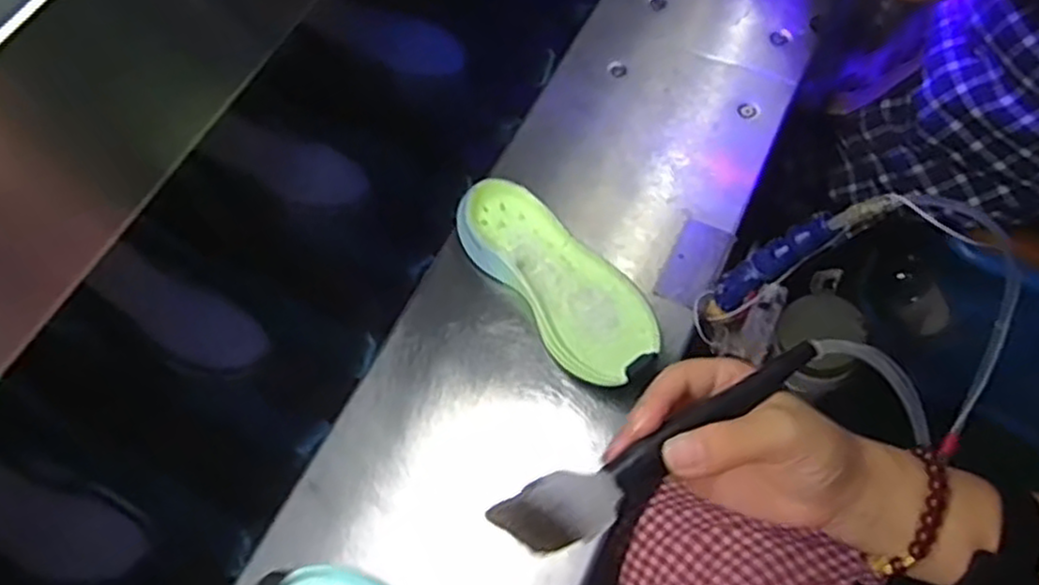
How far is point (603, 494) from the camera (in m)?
0.31
